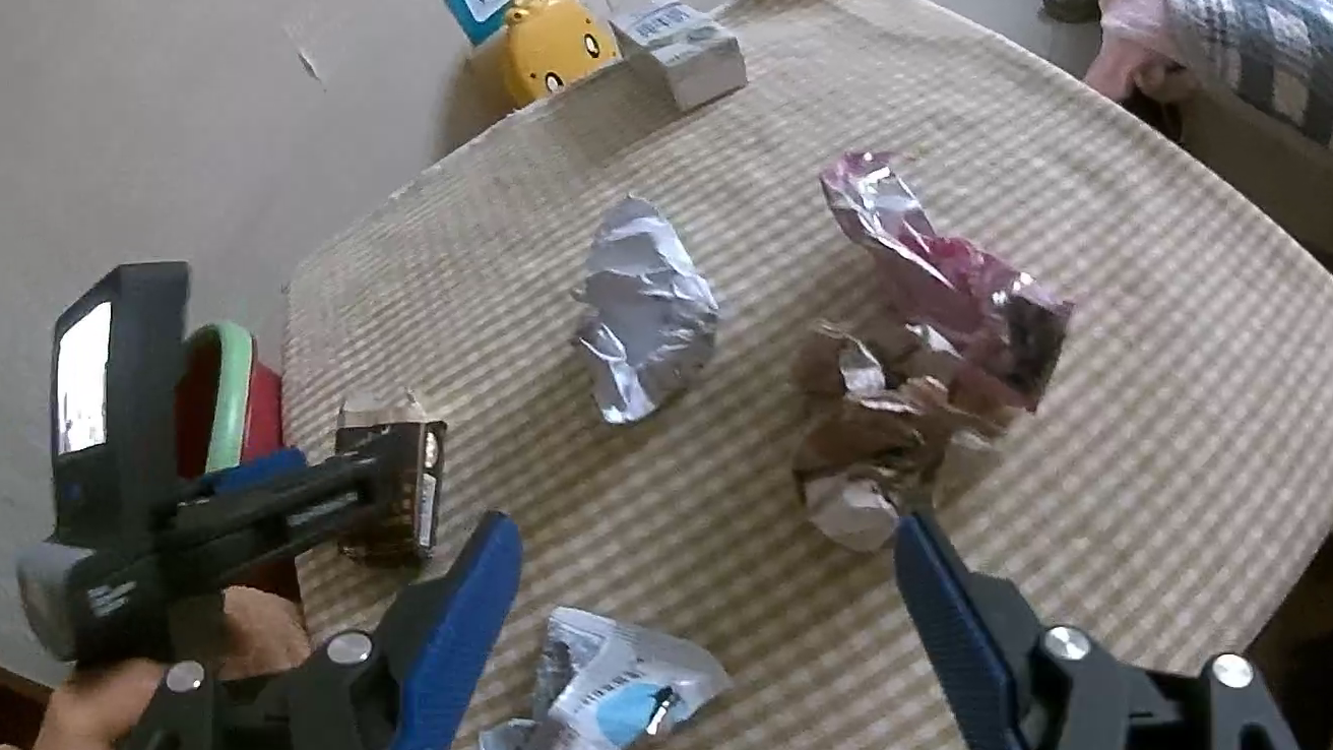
Which is the more distant of the crumpled silver-and-blue wrapper at (602, 727) and the white rectangular box at (684, 46)? The white rectangular box.
Am I right that the crumpled silver foil ball at (648, 320) is wider than 10 centimetres? Return a boolean. False
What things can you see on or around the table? Crumpled wrappers, foil, small boxes, a yellow object with a face, a checked cloth, gripper jaws, a handheld device with a screen
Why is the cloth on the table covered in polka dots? It isn't; the cloth is checked.
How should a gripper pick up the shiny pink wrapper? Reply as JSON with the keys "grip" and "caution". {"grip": "pinch a raised, crumpled fold from above with light force", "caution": "the thin foil can tear or slip, so lift it slowly"}
